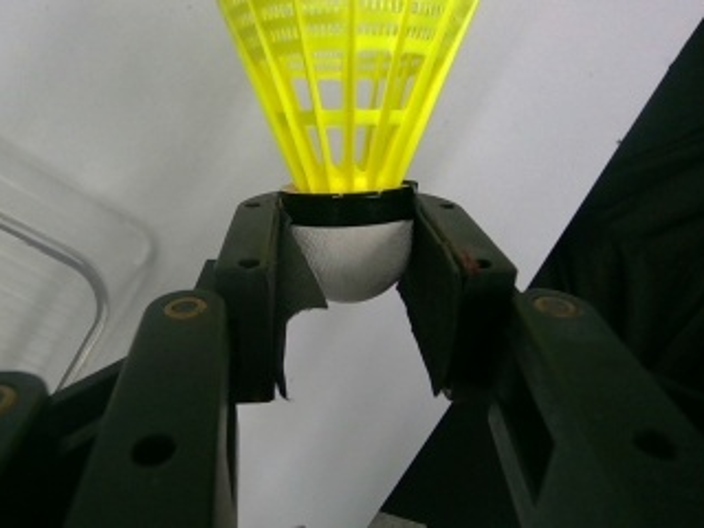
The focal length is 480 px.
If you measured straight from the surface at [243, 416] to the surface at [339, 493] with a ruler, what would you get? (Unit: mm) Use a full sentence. distance from the surface at [243, 416] to the surface at [339, 493] is roughly 57 millimeters
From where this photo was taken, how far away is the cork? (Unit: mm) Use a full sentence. The cork sits 95 millimeters from the camera.
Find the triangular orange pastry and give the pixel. The camera can't see the triangular orange pastry from here.
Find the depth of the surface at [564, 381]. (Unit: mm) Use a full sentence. The camera is separated from the surface at [564, 381] by 63 millimeters.
